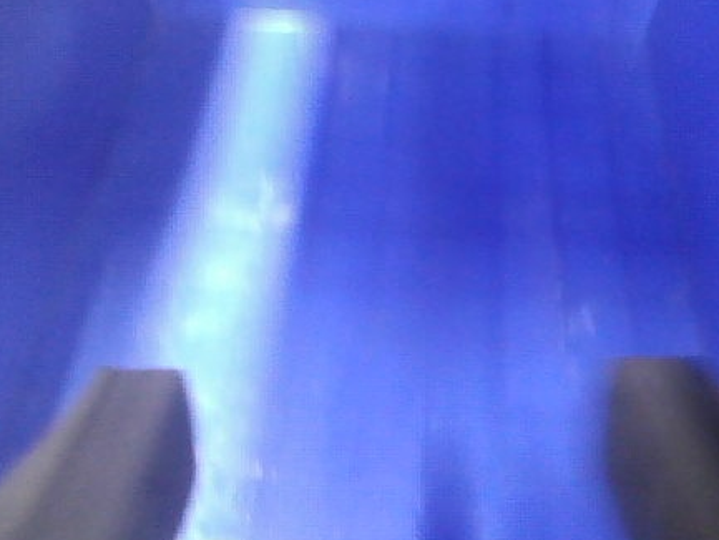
In terms of depth, which comes first from the camera: pixel (87, 208) or pixel (352, 439)? Answer: pixel (352, 439)
Estimate how far from the lens pixel (298, 10) is. Give it in meters. Digits only. Answer: 0.501
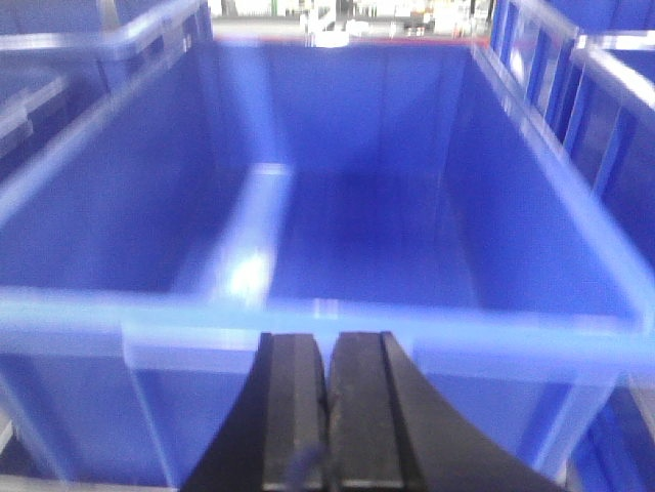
In terms of depth, which comes first from the camera: pixel (78, 417) or pixel (77, 48)? Answer: pixel (78, 417)
Estimate how far from the lens pixel (140, 42) is. Give it in meters. Digits only. Answer: 0.534
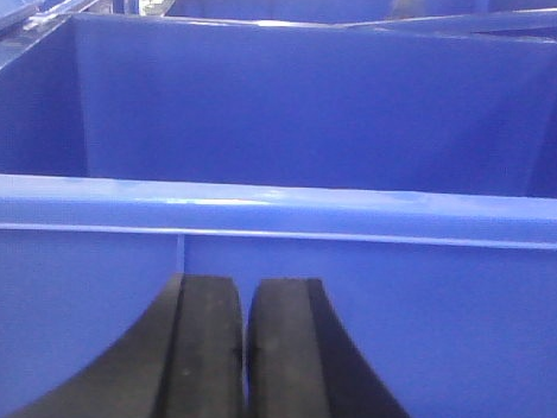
In terms of depth, which comes first from the camera: pixel (491, 121) or pixel (445, 0)? Answer: pixel (491, 121)
Estimate how far from the lens pixel (546, 233) is. Give it in meters. Digits only. Answer: 0.232
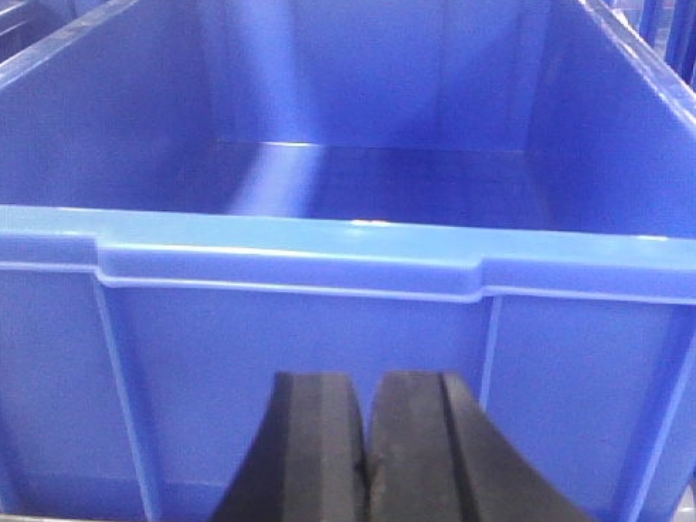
In terms of depth, which comes first from the camera: pixel (523, 71) or pixel (584, 207)? Answer: pixel (584, 207)
Estimate how far from the lens pixel (549, 95) is. Give it in meters. Digits only. Answer: 0.585
